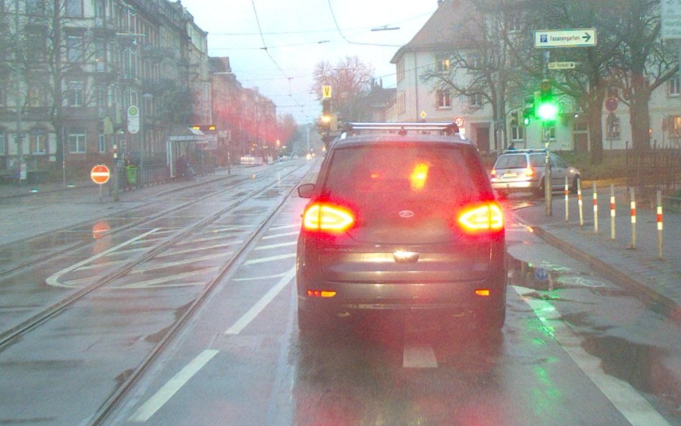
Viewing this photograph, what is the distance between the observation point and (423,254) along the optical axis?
801cm

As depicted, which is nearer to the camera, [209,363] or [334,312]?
[209,363]

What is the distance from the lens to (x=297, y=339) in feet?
27.0

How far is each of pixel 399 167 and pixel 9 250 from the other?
29453 mm

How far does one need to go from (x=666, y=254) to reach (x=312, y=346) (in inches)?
285

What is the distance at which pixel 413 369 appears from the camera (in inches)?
314

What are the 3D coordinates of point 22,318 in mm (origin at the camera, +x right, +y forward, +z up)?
(-10484, 35230, -3309)

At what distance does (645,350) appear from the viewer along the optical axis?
7.97 meters

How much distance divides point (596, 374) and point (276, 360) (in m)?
2.41

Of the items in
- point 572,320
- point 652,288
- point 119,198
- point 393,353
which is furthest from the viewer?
point 119,198

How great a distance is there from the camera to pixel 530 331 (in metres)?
8.04

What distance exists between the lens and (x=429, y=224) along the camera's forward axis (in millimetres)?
8063

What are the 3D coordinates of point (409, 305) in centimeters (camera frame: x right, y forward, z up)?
(54, 811, -70)

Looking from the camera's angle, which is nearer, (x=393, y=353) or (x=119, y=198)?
(x=393, y=353)

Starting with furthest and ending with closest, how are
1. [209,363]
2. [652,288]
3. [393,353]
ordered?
[652,288]
[393,353]
[209,363]

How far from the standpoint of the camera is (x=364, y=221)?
26.3 ft

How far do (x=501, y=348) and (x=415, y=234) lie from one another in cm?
110

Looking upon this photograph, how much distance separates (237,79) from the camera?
3618 centimetres

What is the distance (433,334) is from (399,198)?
1.19m

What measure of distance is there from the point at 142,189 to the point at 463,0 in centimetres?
1625

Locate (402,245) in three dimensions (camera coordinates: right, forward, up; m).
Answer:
(0.49, 8.04, -0.24)

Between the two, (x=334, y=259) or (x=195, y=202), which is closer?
(x=334, y=259)

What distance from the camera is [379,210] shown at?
8.03 m
